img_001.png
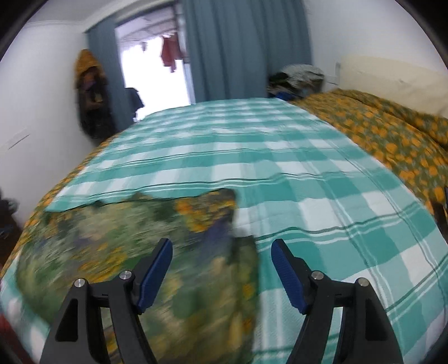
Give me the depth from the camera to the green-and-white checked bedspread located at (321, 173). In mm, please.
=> It's roughly 384 millimetres from the lens.
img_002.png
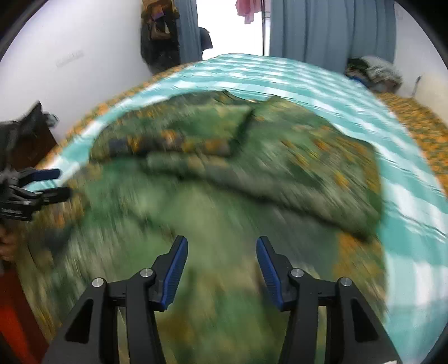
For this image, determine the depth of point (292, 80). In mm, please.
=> It's 606 millimetres away.
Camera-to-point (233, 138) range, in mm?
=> 226 millimetres from the camera.
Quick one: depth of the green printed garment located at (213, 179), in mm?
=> About 202 millimetres from the camera.
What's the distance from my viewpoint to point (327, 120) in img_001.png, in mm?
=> 716 millimetres, roughly.
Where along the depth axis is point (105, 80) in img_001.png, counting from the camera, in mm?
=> Approximately 1603 millimetres.
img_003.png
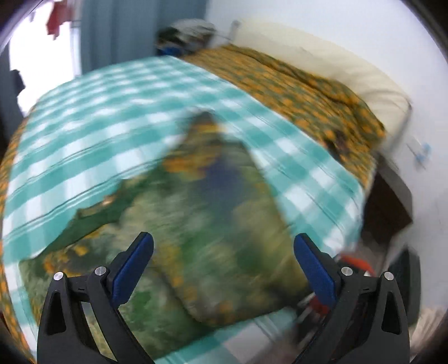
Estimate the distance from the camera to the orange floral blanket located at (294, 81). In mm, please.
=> Roughly 828 millimetres.
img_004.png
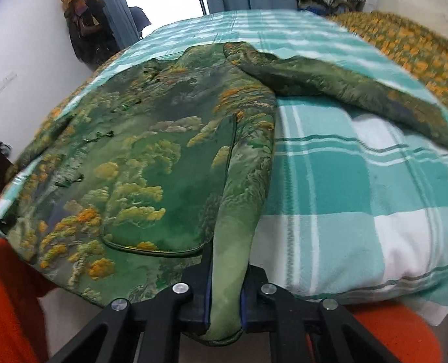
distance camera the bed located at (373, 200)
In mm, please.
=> I'd estimate 168 millimetres.
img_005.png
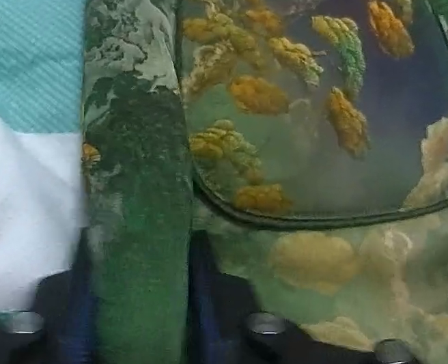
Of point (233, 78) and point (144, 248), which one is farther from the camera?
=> Point (233, 78), it's more distant.
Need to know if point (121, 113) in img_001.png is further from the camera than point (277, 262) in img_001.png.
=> Yes.
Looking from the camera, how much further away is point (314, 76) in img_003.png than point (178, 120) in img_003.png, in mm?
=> 210 millimetres, approximately.
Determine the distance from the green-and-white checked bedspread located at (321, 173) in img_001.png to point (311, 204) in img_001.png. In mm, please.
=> Approximately 129 millimetres.
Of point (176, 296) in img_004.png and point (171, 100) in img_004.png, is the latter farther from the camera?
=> Yes.
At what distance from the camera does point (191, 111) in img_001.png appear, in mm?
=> About 1148 millimetres.
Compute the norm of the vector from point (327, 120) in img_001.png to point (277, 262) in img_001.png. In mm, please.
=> It's about 907 millimetres.
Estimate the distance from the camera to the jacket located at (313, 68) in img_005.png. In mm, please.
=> It's about 145 millimetres away.
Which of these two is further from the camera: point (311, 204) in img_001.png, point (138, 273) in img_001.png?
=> Point (311, 204) in img_001.png, by depth.
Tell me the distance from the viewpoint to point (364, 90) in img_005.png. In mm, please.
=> Approximately 149 millimetres.
